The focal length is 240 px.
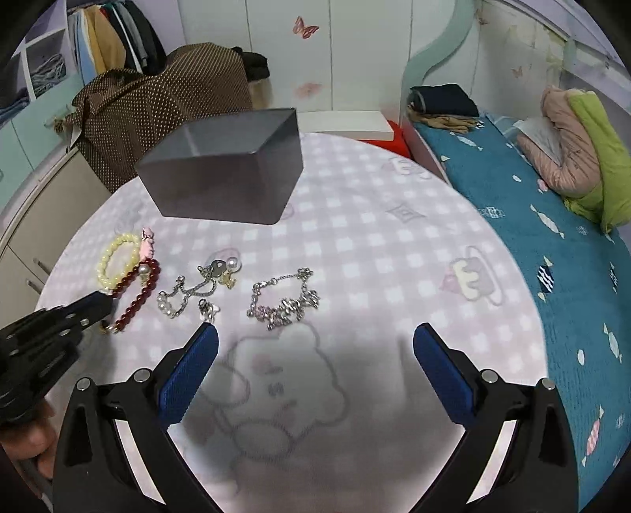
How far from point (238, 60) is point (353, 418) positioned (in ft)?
3.420

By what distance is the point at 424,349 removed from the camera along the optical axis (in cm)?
9.6

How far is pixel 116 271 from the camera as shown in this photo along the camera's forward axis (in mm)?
185

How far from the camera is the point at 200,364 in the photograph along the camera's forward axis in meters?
0.088

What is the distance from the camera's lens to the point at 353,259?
6.78 inches

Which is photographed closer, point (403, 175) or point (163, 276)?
point (163, 276)

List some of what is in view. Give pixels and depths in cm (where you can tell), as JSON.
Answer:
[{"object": "grey box", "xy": [224, 173], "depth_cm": 16.3}, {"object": "pearl chain", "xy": [185, 296]}, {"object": "silver chain bracelet", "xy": [284, 304]}, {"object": "red bead bracelet", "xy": [134, 292]}]

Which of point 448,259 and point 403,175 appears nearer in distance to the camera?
point 448,259

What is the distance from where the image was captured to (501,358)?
0.114 metres

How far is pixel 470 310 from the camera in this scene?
138mm

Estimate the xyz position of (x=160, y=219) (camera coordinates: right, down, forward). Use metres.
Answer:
(-0.167, -0.041, 0.223)

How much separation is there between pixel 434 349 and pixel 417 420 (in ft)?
0.182

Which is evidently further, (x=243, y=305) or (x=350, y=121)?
(x=350, y=121)

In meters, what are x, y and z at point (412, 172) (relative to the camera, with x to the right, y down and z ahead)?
(0.103, -0.090, 0.233)

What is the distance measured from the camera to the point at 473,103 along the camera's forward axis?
31.00 inches

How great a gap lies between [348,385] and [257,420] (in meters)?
0.055

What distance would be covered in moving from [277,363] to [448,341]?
10.5 cm

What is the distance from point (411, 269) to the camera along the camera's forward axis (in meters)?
0.163
